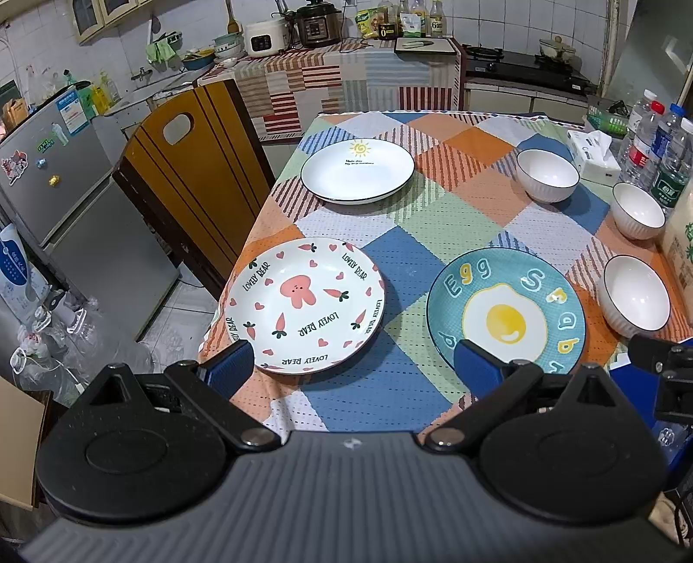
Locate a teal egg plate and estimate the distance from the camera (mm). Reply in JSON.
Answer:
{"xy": [504, 309], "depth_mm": 365}

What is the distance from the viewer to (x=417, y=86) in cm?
130.6

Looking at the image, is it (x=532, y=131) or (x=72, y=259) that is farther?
(x=72, y=259)

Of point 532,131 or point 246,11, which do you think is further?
point 246,11

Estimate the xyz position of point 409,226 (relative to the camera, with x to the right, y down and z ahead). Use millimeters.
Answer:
(89, -66, 485)

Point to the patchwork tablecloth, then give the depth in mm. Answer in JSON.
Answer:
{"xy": [437, 224], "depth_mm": 480}

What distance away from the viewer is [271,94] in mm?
1424

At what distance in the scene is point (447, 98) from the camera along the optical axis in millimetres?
1323

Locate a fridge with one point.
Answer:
[51, 182]

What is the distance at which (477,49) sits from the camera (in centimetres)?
131.8

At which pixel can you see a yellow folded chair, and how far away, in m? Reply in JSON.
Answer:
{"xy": [191, 182], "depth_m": 0.613}

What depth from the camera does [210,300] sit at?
1.406 m

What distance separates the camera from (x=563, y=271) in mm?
393

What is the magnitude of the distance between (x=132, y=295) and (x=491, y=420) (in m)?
1.554

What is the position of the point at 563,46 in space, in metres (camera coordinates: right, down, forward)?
(1.102, -1.153, 1.086)

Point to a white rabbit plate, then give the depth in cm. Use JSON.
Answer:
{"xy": [305, 305], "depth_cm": 40.6}

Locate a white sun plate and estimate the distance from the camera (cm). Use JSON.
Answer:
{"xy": [357, 170], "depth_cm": 58.7}

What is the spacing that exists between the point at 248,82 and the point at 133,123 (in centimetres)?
91.0

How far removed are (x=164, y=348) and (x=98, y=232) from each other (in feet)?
1.933

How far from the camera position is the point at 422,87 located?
1.303m

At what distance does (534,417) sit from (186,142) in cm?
72.9

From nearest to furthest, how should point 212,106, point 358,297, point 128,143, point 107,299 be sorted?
point 358,297 → point 128,143 → point 212,106 → point 107,299

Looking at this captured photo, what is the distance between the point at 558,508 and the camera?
34 mm
